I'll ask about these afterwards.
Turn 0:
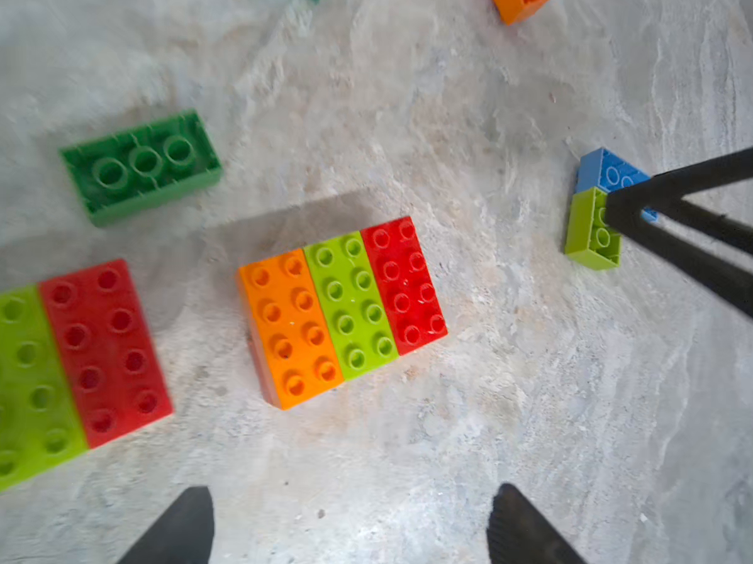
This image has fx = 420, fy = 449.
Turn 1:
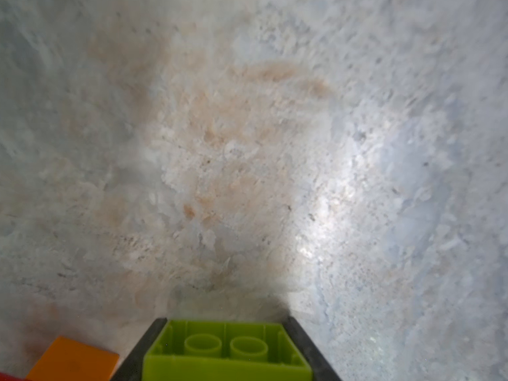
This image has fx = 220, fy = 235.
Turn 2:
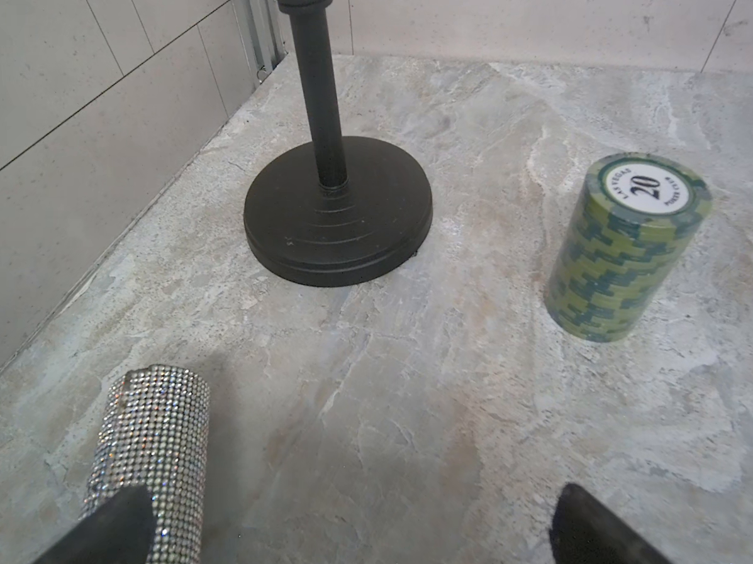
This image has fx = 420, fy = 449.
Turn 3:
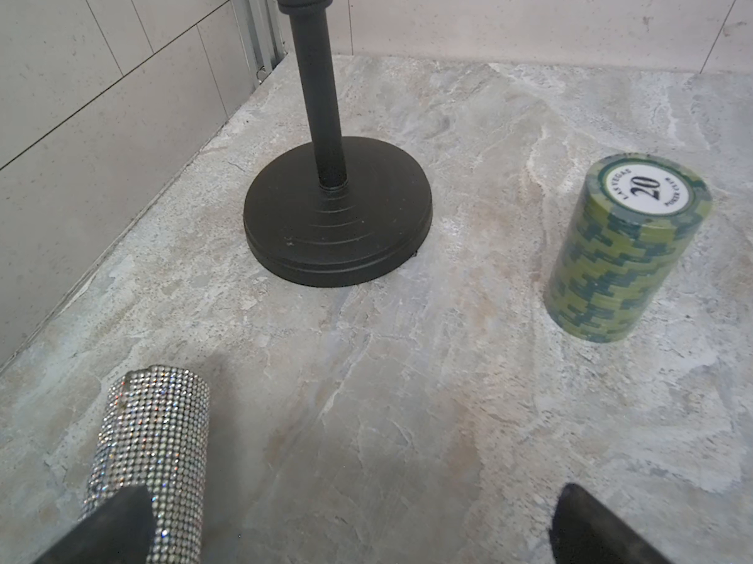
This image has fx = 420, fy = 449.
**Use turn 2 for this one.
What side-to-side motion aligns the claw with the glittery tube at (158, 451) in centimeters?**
Left by 6.6 cm

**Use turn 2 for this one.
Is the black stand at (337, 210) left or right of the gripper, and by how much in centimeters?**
Left by 0.9 cm

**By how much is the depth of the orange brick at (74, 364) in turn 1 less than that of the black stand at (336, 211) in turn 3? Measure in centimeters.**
14.1 cm

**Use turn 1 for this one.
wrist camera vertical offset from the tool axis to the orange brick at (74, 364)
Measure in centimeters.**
Down by 1.6 cm

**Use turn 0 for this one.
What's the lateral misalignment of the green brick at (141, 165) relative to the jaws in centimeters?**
Left by 10.1 cm

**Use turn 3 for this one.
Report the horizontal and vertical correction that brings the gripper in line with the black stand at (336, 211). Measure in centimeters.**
Left by 0.9 cm, up by 0.3 cm

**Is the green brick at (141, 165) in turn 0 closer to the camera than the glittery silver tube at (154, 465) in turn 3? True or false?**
False

